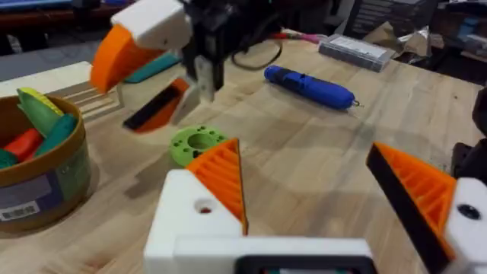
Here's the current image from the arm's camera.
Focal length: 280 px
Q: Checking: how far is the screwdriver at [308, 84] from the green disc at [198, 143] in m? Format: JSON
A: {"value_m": 0.279}
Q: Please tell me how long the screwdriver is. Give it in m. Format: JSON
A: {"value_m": 0.225}
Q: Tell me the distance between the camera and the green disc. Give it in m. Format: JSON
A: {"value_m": 0.437}
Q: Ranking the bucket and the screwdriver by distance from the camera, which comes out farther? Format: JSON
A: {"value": "screwdriver"}
